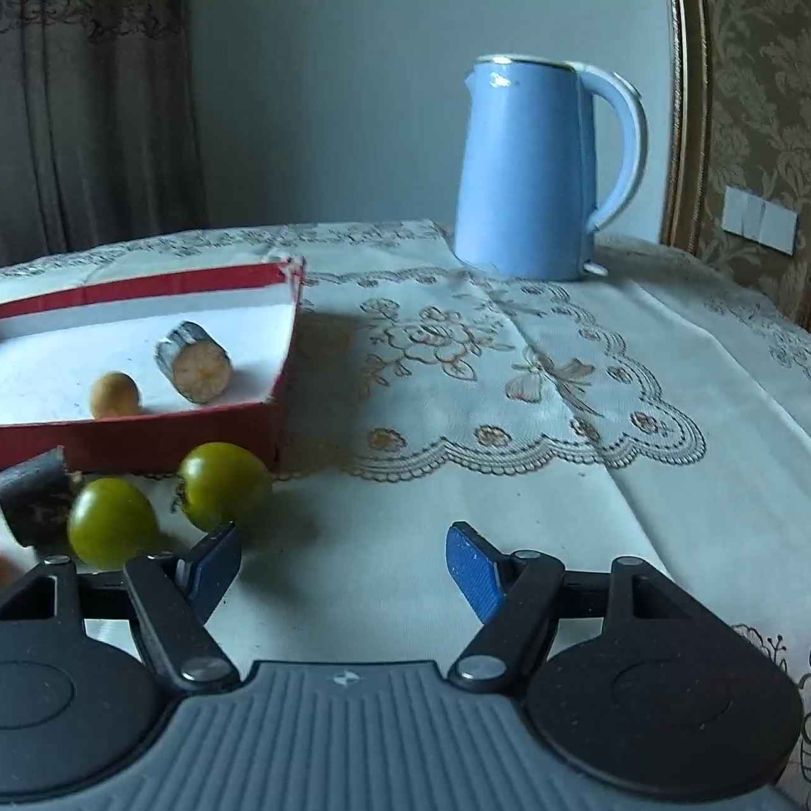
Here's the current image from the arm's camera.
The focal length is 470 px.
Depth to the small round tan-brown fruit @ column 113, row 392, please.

216 mm

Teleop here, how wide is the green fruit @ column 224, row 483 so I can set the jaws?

33 mm

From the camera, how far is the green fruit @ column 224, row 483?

160 mm

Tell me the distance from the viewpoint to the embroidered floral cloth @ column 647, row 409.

236 mm

